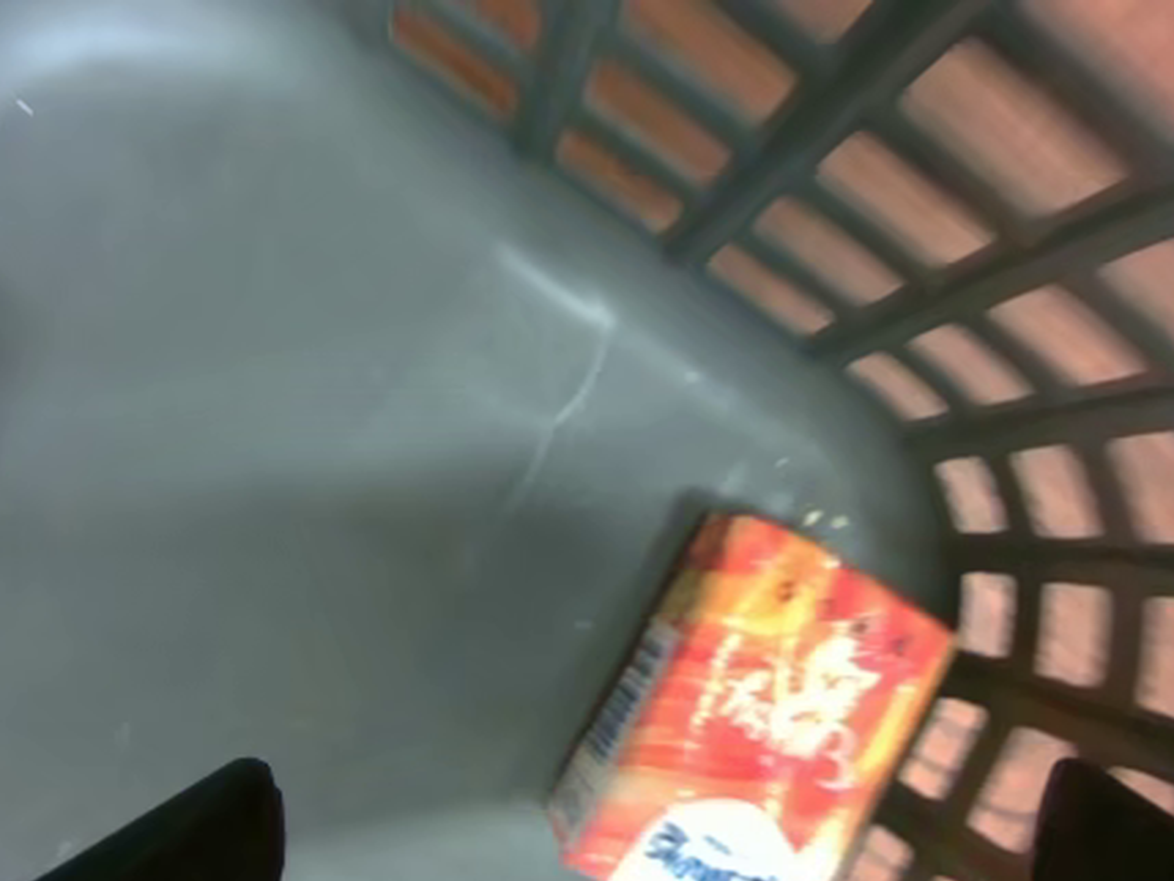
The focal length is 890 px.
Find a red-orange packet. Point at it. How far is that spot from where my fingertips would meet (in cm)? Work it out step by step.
Where the fingertips would meet: pixel (636, 810), depth: about 9.5 cm
Red-orange packet: pixel (734, 756), depth: about 17.0 cm
Ahead = object depth - fingertip depth = 17.0 - 9.5 = 7.5 cm
Right of the fingertips: about 1.8 cm
Down from the fingertips: about 1.6 cm
Total distance = sqrt(ahead^2 + right^2 + down^2) = sqrt(7.5^2 + 1.8^2 + 1.6^2) = 7.9 cm
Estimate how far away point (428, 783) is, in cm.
18.3
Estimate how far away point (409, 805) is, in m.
0.183
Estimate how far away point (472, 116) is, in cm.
17.0
